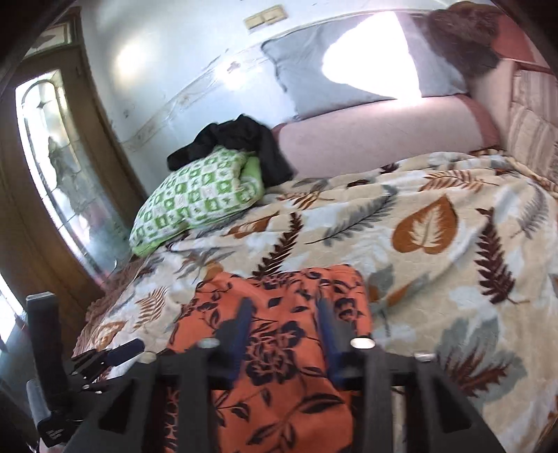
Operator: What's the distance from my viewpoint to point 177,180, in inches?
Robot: 22.6in.
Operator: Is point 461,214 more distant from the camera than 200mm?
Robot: Yes.
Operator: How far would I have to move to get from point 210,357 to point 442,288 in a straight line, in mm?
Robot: 266mm.
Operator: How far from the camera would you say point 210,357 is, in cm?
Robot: 7.0cm.
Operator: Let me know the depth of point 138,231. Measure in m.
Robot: 0.580m.
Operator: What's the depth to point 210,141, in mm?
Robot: 637mm.
